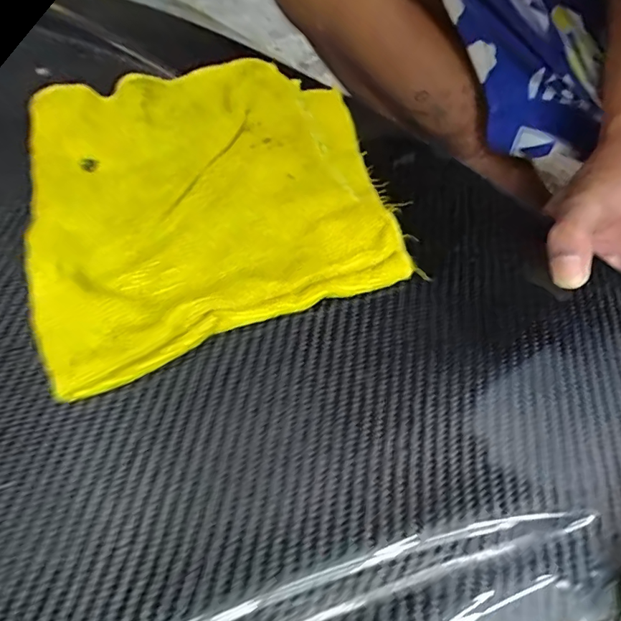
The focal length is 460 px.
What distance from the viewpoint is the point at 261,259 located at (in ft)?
0.774

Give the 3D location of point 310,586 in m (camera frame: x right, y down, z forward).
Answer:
(0.000, 0.101, 0.169)

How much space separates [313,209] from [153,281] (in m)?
0.095

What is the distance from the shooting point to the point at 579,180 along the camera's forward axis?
0.289 metres

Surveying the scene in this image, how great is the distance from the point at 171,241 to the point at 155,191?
0.129 feet

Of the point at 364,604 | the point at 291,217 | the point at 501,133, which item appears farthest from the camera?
the point at 501,133

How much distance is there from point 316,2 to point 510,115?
16.5 cm

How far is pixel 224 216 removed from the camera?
0.251 meters

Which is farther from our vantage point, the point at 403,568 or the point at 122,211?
the point at 122,211

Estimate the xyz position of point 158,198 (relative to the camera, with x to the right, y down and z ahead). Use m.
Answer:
(-0.084, -0.062, 0.257)

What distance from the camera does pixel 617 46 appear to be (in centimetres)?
30.3

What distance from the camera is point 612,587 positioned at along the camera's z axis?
17.3cm

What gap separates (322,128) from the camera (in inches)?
12.15

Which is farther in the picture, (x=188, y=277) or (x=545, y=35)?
(x=545, y=35)

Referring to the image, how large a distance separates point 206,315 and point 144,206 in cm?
8.3

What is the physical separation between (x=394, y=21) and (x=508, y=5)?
76mm

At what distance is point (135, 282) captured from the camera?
22.2cm

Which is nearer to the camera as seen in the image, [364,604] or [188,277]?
[364,604]

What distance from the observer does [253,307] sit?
22.0cm

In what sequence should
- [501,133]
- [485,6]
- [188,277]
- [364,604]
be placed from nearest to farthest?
[364,604] → [188,277] → [485,6] → [501,133]

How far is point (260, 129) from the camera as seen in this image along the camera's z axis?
1.003ft

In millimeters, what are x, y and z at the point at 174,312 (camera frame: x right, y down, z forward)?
(-61, 1, 208)
